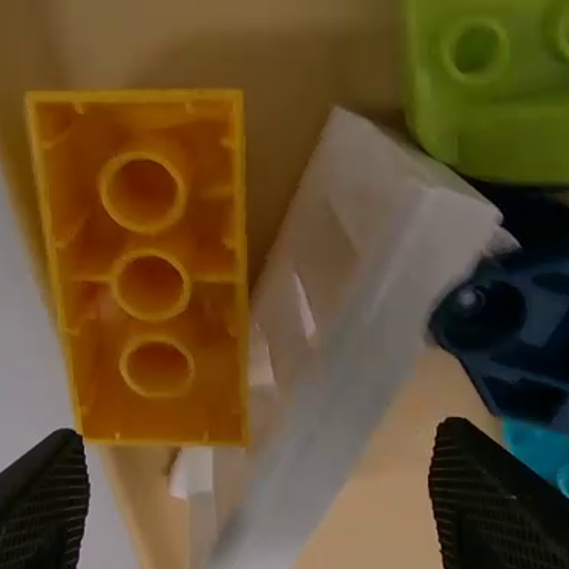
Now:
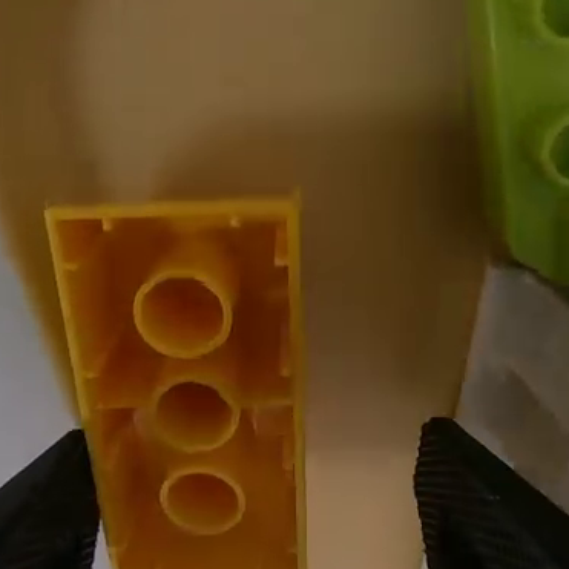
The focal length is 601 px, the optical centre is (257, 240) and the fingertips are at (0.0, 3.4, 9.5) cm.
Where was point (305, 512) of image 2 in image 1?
[248, 374]
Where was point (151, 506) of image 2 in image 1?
[111, 375]
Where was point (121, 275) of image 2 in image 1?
[91, 162]
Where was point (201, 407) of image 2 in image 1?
[158, 282]
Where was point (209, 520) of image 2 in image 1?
[162, 385]
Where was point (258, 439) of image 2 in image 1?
[208, 321]
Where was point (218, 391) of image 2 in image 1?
[172, 264]
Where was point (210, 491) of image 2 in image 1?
[167, 363]
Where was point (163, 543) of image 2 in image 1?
[122, 408]
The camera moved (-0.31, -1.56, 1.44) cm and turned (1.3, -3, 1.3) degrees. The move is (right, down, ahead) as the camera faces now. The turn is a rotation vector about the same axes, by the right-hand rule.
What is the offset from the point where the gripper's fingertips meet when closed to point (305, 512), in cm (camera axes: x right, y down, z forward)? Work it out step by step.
In image 1: (248, 374)
Lens distortion: small
Without the rotation = (248, 374) rotated by (-1.3, 3, -1.3) degrees = (283, 388)
Disparity in y = 388 - 512 = -124 px
Pixels from centre = 388 - 240 = 148 px
Depth = (focal length × move down - pixels from centre × move ahead) / disparity = (601 × (-1.56) - 148 × 1.44) / (-124) = (-937.56 - 213.12) / (-124) = -1150.68 / (-124) = 9.3 cm
Right of the camera = (x - centre x) × depth / focal length = (305 - 257) × 9.3 / 601 = 0.7 cm
Down from the camera = (y - centre y) × depth / focal length = (512 - 240) × 9.3 / 601 = 4.2 cm
From the fingertips = (right, down, depth) - fingertips = (0.7, 4.2, 9.3) - (0.0, 3.4, 9.5) = (0.7, 0.8, -0.2) cm
Would closing now pinch that exact spot? yes
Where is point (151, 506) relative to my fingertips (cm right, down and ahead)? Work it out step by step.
In image 1: (111, 375)
Lens distortion: small
Without the rotation = (111, 375) rotated by (-1.3, 3, -1.3) degrees = (146, 391)
Disparity in y = 391 - 506 = -115 px
Pixels from centre = 391 - 240 = 151 px
Depth = (focal length × move down - pixels from centre × move ahead) / disparity = (601 × (-1.56) - 151 × 1.44) / (-115) = (-937.56 - 217.44) / (-115) = -1155 / (-115) = 10.0 cm
Right of the camera = (x - centre x) × depth / focal length = (151 - 257) × 10.0 / 601 = -1.8 cm
Down from the camera = (y - centre y) × depth / focal length = (506 - 240) × 10.0 / 601 = 4.4 cm
From the fingertips = (right, down, depth) - fingertips = (-1.8, 4.4, 10.0) - (0.0, 3.4, 9.5) = (-1.8, 1.0, 0.5) cm
Would closing now pinch that exact spot? maybe
